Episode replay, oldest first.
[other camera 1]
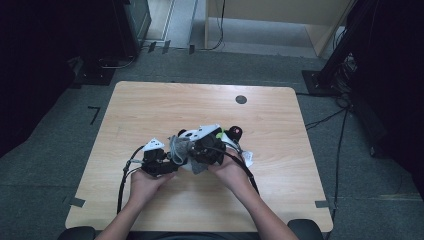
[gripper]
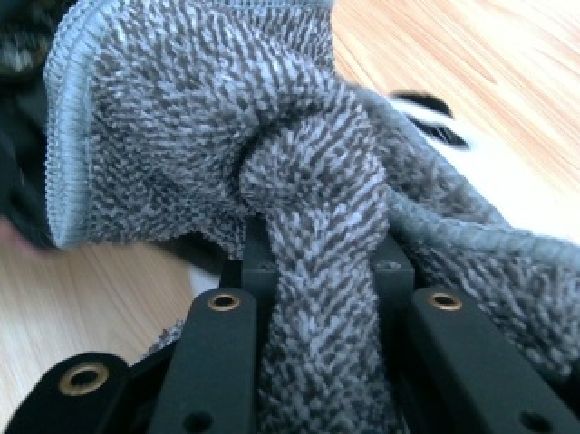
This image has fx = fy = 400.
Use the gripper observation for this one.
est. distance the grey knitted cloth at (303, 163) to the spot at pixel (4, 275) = 200 mm
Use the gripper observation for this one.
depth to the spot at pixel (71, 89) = 78 mm
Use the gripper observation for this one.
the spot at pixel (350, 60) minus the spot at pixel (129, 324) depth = 77 mm
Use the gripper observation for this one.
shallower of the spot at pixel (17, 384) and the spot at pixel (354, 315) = the spot at pixel (354, 315)
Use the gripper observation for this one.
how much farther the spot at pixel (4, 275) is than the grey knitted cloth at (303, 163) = 122 mm
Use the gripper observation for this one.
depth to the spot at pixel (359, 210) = 81 mm
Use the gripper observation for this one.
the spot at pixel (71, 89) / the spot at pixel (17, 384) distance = 170 mm
